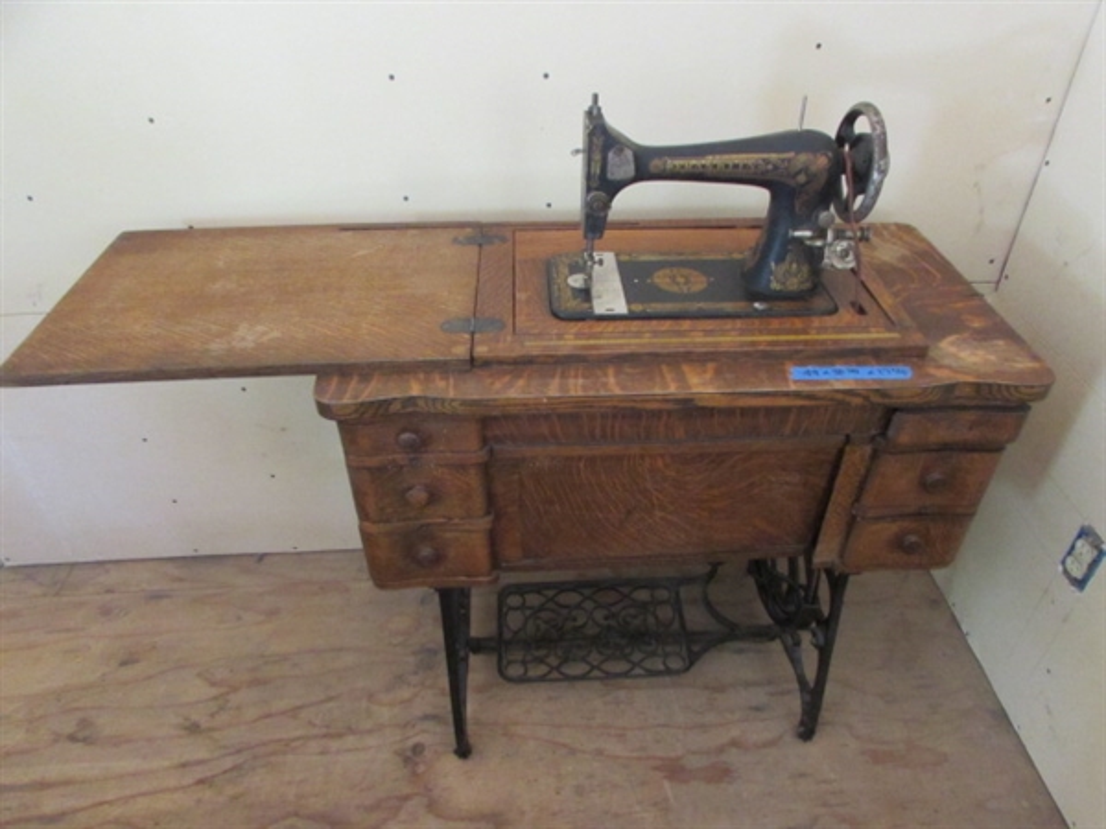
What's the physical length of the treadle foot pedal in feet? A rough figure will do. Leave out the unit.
1
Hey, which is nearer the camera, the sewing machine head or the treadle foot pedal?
sewing machine head
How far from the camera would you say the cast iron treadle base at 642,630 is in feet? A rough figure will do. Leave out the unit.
5
